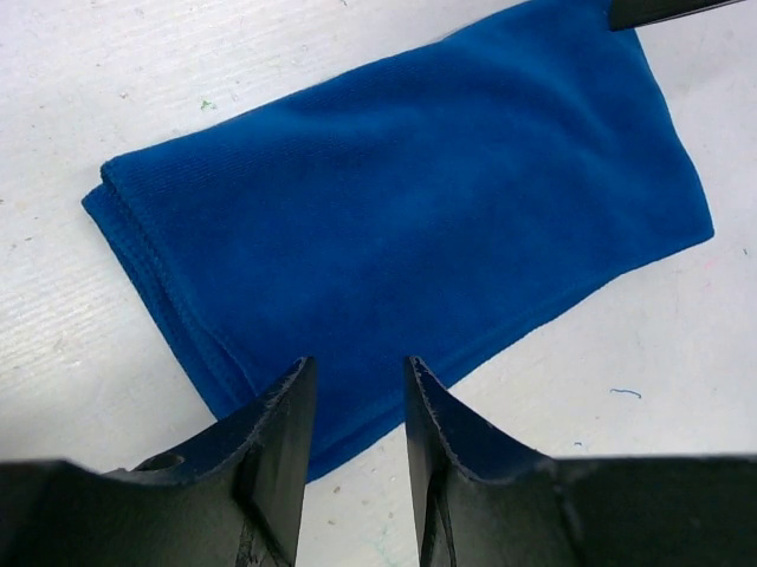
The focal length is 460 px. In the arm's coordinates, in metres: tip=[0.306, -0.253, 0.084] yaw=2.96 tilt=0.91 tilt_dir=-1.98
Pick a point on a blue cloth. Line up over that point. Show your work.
Blue cloth: at (429, 201)
Spot straight below the gripper: (325, 345)
Gap right in the image ≈ 0.051 m
Gap up in the image ≈ 0.069 m
Image right, in the arm's axes = (cos(yaw), sin(yaw)) = (cos(2.96), sin(2.96)) = (-0.984, 0.181)
Image up, in the arm's axes = (-sin(yaw), cos(yaw)) = (-0.181, -0.984)
Move = gap right × image right + gap up × image up = 0.051 × (-0.984, 0.181) + 0.069 × (-0.181, -0.984) = (-0.063, -0.059) m
Target = tip + move = (0.306, -0.253) + (-0.063, -0.059) = (0.243, -0.312) m
Distance to move = √((-0.063)² + (-0.059)²) = 0.086 m
Lined up before moving (within 0.02 m)? 0.086 ≥ 0.02, so no
